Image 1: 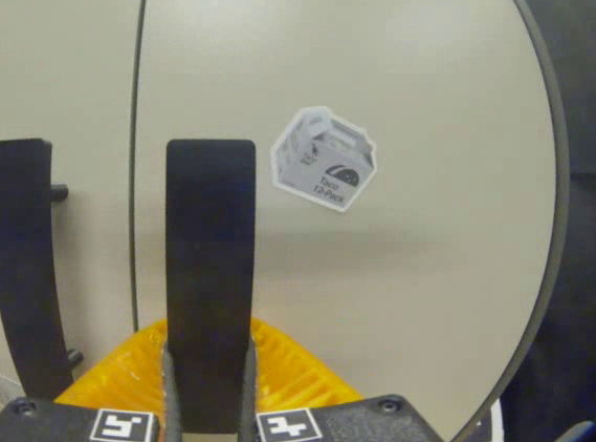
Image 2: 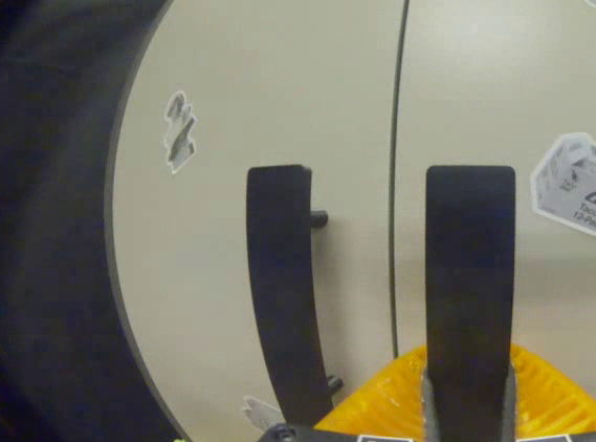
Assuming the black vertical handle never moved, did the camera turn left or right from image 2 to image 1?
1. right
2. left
1
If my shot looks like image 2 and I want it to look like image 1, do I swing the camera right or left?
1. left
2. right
2
